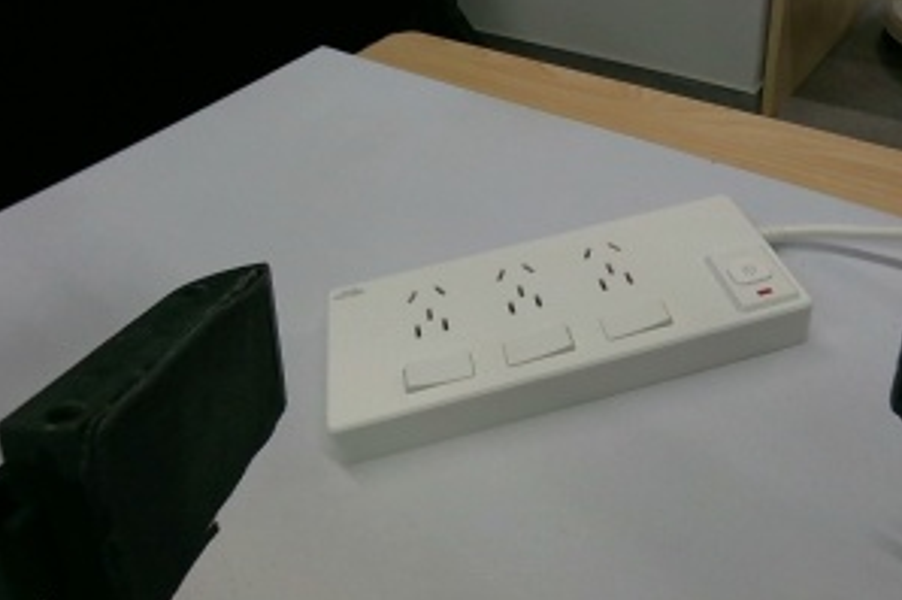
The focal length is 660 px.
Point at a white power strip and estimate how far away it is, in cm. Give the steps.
Location: (503, 334)
Edges: (329, 379), (781, 266)
Size in the image = sqrt((781 - 329)^2 + (379 - 266)^2) = 466 px
Real size ≈ 20.7 cm
Distance from the camera = focal length * real size / size in the image = 660 * 20.7 / 466 = 29.3 cm
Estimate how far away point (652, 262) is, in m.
0.314
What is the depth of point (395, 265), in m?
0.373
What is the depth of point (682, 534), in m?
0.240
